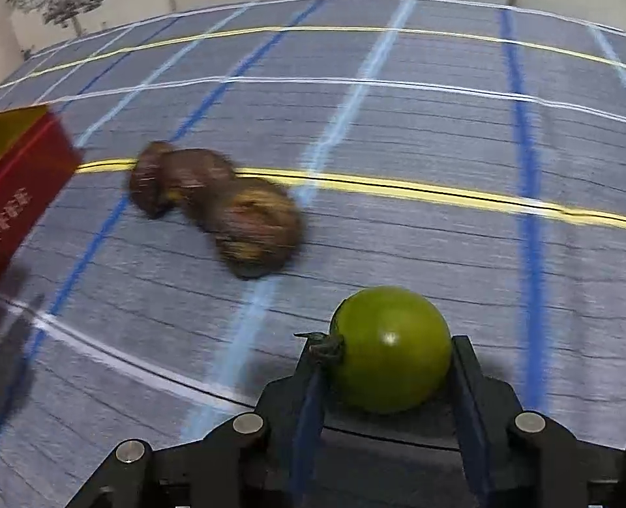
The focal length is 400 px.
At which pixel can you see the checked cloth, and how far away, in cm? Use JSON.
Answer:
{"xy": [585, 166], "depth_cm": 17.0}

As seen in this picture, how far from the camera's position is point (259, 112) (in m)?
0.244

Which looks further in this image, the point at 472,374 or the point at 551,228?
the point at 551,228

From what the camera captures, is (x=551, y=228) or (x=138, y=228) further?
(x=138, y=228)

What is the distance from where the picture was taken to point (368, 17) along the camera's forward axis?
1.119 ft

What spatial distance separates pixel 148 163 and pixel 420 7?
0.333 m

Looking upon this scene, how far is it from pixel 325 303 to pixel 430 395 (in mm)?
58

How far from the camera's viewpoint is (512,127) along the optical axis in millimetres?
198

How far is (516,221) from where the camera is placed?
15.6 centimetres

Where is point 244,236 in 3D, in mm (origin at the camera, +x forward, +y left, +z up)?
(146, 25, 6)

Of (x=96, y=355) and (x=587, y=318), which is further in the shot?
(x=96, y=355)

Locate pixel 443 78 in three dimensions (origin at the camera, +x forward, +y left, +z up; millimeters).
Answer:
(243, -85, 120)

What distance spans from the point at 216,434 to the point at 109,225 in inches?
6.43

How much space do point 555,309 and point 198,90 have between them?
28.1 cm

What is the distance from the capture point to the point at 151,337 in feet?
0.498

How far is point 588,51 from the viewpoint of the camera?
261 mm

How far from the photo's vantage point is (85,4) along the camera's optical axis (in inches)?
41.80

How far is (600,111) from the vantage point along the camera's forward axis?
201 millimetres
